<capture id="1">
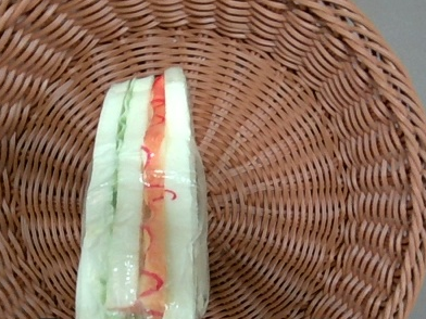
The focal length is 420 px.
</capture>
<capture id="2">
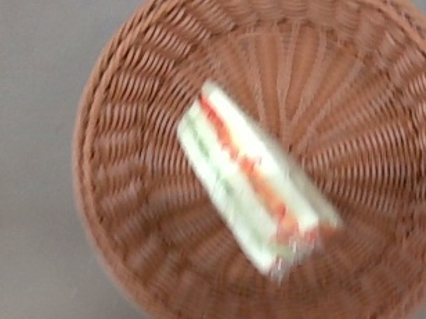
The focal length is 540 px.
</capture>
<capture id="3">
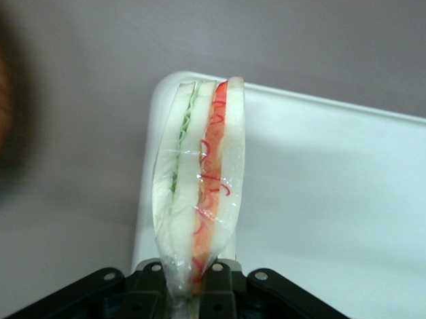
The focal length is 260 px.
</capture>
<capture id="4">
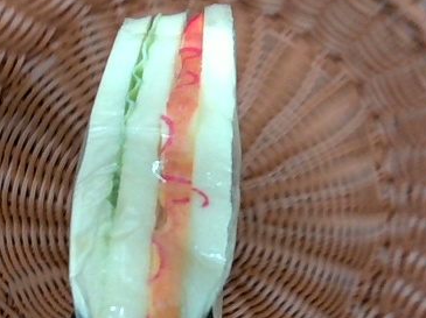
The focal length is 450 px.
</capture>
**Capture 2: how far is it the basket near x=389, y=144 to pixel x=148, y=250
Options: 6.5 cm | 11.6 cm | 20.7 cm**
20.7 cm

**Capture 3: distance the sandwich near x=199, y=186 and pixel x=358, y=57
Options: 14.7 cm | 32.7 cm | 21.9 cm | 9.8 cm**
21.9 cm

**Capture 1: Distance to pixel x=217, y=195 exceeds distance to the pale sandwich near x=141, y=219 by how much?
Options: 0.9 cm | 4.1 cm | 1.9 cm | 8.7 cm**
8.7 cm

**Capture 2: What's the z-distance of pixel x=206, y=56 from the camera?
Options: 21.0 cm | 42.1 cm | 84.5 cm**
42.1 cm

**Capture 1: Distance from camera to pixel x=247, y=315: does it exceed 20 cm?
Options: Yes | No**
Yes

